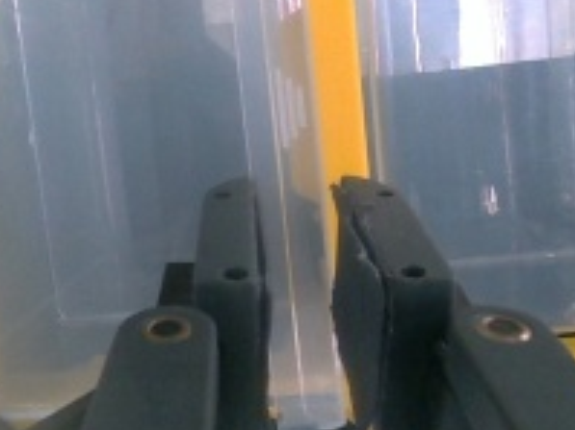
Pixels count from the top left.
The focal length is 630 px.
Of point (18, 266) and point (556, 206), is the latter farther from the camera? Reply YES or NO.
YES

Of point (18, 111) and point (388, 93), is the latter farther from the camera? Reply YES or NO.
YES

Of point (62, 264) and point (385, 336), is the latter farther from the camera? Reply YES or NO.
NO

